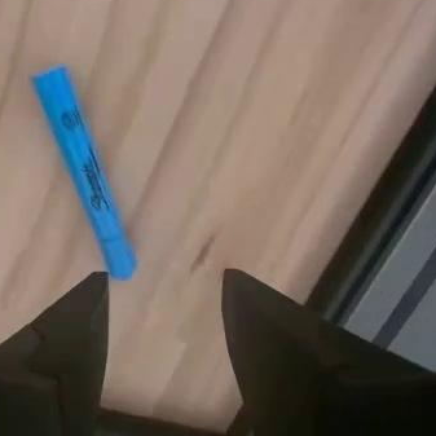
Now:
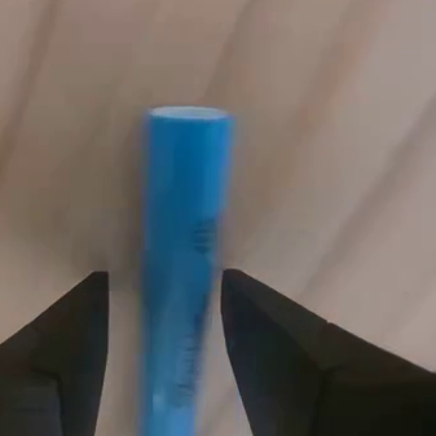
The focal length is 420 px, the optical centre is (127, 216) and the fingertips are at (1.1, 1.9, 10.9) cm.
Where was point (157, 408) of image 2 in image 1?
[95, 216]
